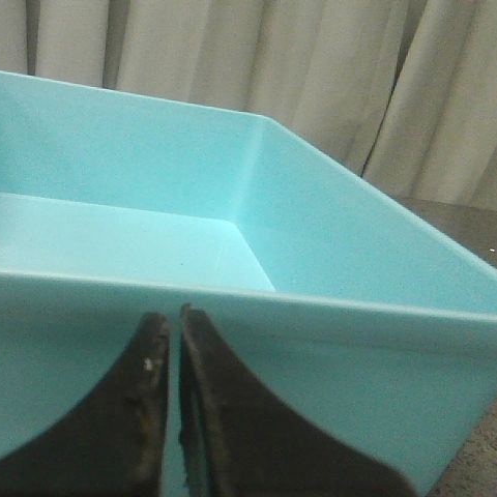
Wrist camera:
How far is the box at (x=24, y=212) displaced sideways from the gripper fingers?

left 4.4 inches

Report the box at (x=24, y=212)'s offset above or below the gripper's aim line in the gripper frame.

down 2.2 inches

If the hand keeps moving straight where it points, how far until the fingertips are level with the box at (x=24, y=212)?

11.0 inches

